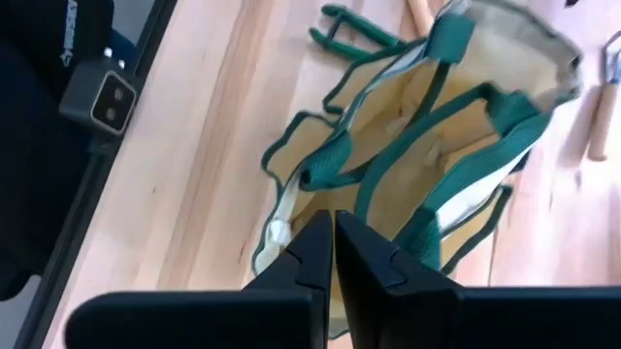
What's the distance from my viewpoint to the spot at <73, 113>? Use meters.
0.233 meters
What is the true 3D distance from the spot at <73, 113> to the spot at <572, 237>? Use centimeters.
45.7 centimeters
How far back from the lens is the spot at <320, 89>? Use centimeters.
31.3 centimeters
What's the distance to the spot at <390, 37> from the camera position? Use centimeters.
31.9 centimeters
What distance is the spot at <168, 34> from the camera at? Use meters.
0.309 meters
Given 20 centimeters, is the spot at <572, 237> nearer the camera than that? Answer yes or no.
No
